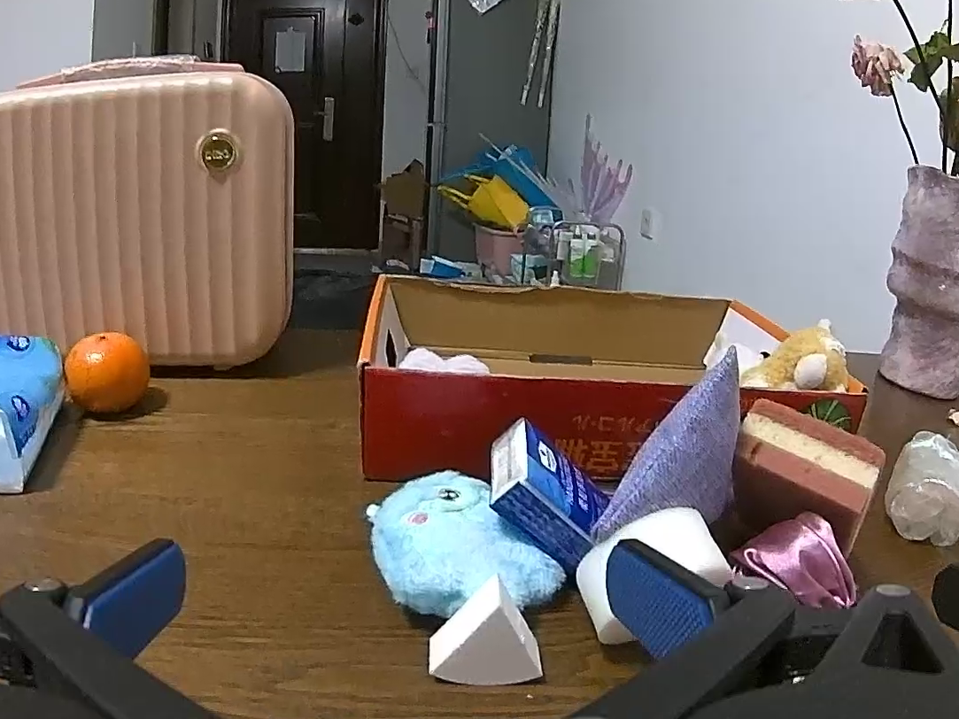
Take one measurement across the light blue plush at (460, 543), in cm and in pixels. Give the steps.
Real size ~ 6.5 cm
Opposite edges: (374, 557), (520, 534)
Size in pixels = sqrt((520 - 374)**2 + (557 - 534)**2) = 148 px
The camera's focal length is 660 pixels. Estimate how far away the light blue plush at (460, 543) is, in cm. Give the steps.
Distance = focal length * real size / size in pixels = 660 * 6.5 / 148 = 29.0 cm
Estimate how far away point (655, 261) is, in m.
1.83
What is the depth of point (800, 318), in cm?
112.0
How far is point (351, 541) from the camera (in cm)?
32.7
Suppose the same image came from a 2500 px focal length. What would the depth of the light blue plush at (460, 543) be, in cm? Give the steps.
Distance = focal length * real size / size in pixels = 2500 * 6.5 / 148 = 109.8 cm
